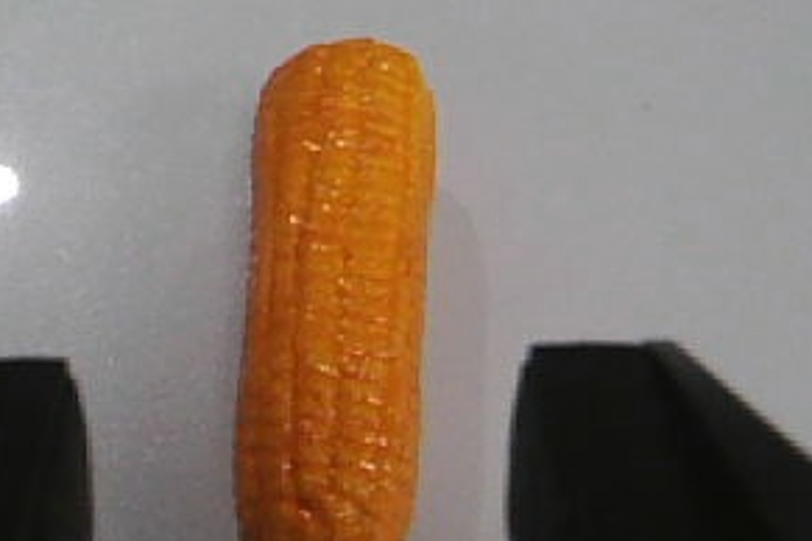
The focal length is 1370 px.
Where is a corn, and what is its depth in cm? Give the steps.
Position in the image: (347, 118)
Edge pixels: (245, 337), (421, 347)
Span in the image = sqrt((421 - 245)^2 + (347 - 337)^2) = 176 px
Physical span: about 3.7 cm
Depth = focal length * physical span / span in the image = 1370 * 3.7 / 176 = 28.8 cm
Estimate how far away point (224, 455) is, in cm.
31.4
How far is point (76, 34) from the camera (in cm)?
38.5
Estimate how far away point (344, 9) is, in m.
0.386
